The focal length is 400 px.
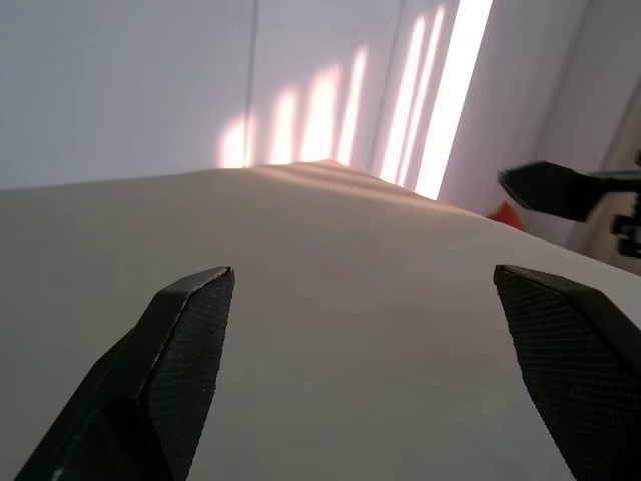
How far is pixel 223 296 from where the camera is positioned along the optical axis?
0.317ft

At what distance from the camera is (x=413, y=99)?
1103 millimetres

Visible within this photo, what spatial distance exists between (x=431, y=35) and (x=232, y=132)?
2.029ft

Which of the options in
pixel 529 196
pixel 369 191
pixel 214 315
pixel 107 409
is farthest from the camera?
pixel 369 191

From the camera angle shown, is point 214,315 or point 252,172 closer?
point 214,315

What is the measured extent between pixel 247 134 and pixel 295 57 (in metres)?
0.19

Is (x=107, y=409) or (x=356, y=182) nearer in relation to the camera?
(x=107, y=409)

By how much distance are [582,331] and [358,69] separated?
3.199ft

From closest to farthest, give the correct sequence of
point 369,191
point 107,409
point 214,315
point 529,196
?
point 107,409 → point 214,315 → point 529,196 → point 369,191

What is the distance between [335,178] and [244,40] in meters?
0.34

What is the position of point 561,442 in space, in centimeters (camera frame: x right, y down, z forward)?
(4.7, 3.9, 7.6)

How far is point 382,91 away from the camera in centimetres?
102.0

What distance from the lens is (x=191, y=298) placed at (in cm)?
7.7

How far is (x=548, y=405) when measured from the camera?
3.13 inches

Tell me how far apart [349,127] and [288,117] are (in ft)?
0.61

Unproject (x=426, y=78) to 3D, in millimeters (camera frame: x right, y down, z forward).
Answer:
(295, -458, 1097)

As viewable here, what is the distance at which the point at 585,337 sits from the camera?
6.9cm

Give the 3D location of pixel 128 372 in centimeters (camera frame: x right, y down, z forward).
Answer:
(-3.0, 2.0, 6.1)

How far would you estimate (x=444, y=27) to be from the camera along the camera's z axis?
3.463ft

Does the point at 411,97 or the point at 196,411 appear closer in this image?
the point at 196,411

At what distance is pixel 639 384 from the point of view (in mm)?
59

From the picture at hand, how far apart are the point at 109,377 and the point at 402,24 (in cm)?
108.8

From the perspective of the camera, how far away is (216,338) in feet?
0.30
